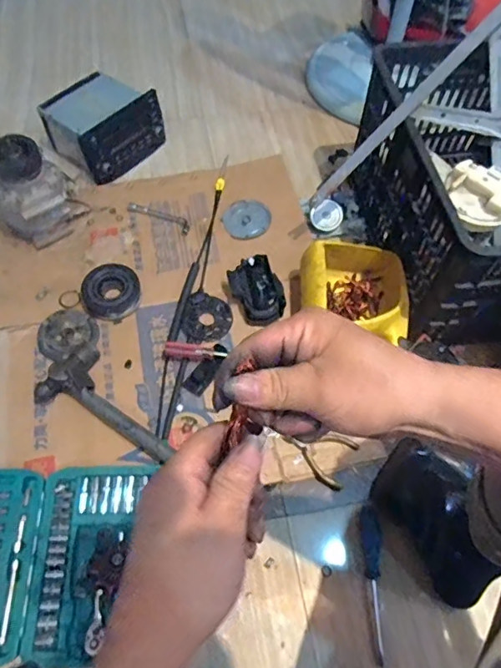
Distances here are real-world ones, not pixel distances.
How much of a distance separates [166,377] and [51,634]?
1.315 feet

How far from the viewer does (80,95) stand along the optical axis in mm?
1077

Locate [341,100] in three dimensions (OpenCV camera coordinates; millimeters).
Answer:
(230, -588, 1255)

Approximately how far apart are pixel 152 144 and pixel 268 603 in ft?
3.180

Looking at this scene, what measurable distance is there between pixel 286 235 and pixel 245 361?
2.481 ft

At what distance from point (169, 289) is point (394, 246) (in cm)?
45.1

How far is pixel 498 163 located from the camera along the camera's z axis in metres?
0.814

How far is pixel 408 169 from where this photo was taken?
0.816m

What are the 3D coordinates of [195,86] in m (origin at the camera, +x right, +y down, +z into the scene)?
(-0.143, -0.647, 1.302)

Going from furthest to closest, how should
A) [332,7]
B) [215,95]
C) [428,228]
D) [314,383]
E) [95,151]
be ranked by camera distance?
1. [332,7]
2. [215,95]
3. [95,151]
4. [428,228]
5. [314,383]

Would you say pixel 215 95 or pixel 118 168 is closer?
pixel 118 168

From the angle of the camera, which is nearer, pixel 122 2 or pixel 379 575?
pixel 379 575

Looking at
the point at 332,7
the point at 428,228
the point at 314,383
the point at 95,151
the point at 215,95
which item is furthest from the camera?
the point at 332,7

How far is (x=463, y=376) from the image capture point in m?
0.287

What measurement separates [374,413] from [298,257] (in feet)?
2.411

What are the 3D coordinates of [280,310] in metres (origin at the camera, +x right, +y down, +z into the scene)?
(0.053, -0.043, 0.893)

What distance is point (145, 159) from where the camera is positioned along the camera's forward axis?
1.160 meters

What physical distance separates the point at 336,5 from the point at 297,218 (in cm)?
88.6

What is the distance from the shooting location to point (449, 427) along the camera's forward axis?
0.946ft

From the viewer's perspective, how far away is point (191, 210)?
106.2 centimetres

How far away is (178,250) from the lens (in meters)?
1.014

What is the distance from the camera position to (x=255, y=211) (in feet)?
3.464

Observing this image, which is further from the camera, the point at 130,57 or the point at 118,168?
the point at 130,57
